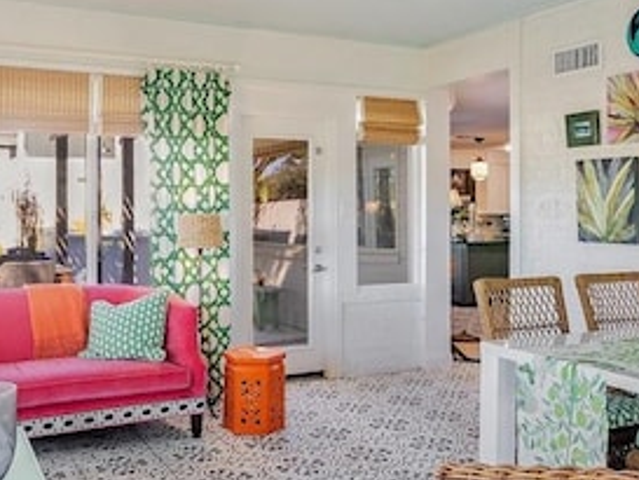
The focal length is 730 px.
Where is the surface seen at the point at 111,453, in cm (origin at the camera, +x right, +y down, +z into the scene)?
(-115, 117, 396)

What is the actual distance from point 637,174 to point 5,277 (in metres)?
4.09

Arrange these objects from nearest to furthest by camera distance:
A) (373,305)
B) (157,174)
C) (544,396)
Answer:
(544,396), (157,174), (373,305)

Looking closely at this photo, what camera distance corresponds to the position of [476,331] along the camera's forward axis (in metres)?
7.86

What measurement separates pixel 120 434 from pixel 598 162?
3391 mm

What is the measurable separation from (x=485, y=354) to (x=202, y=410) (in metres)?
1.88

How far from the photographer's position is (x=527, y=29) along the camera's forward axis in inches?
205

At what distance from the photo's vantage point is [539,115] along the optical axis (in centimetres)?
512

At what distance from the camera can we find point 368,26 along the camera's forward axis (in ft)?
18.0

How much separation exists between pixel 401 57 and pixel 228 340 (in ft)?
9.12

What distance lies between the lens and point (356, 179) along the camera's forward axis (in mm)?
5996

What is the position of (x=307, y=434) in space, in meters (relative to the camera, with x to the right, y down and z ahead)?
(-0.08, 1.15, 4.36)

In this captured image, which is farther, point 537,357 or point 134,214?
point 134,214

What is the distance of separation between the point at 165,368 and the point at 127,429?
1.86 ft

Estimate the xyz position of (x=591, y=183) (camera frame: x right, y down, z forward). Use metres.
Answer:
(1.72, -0.36, 4.73)

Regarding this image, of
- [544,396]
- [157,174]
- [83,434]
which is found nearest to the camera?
[544,396]

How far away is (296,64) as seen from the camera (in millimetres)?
5665

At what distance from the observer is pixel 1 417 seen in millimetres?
2199

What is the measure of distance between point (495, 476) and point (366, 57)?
4.78m

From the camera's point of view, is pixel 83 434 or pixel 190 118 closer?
pixel 83 434

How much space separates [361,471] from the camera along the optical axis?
3.74 m

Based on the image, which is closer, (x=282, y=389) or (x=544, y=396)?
(x=544, y=396)

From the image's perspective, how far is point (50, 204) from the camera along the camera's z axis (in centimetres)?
498
